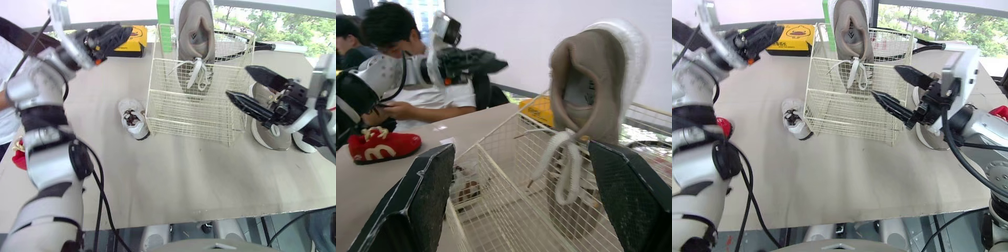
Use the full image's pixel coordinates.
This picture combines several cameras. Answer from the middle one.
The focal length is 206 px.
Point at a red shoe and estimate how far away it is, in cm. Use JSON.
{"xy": [380, 144], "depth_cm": 49.3}
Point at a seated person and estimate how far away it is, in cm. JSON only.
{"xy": [394, 47], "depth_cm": 89.6}
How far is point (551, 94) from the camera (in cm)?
21.5
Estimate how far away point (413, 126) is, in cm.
90.6
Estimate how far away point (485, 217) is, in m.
0.35
